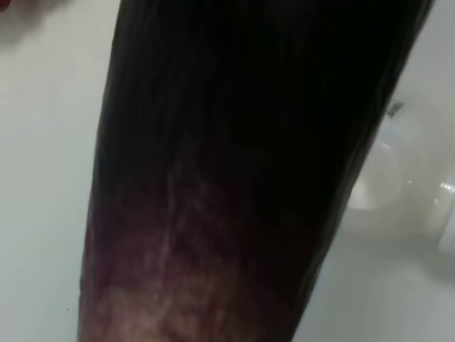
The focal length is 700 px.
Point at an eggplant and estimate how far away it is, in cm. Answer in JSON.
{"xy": [253, 78], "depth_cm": 7.6}
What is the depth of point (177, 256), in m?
0.086
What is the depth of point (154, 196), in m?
0.085
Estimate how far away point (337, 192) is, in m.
0.086
